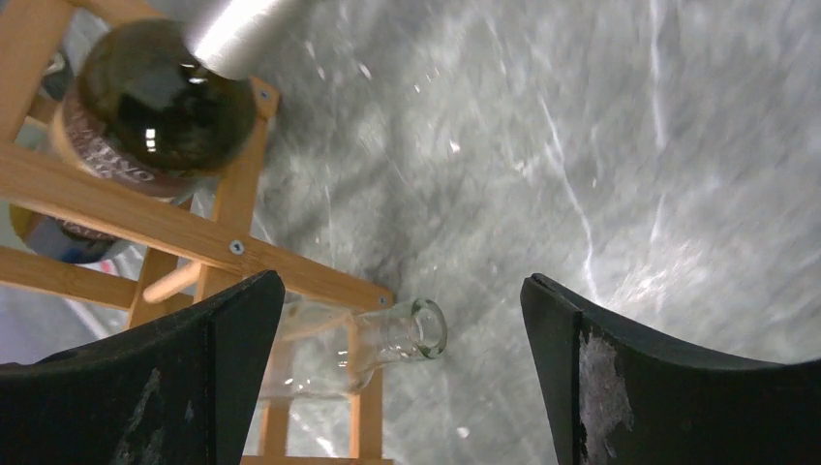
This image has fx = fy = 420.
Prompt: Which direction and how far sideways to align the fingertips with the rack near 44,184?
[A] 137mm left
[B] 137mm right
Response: A

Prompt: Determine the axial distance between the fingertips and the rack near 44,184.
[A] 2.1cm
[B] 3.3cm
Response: B

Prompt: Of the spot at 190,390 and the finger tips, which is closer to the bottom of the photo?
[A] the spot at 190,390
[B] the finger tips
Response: A

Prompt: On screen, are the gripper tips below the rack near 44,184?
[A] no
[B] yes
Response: B

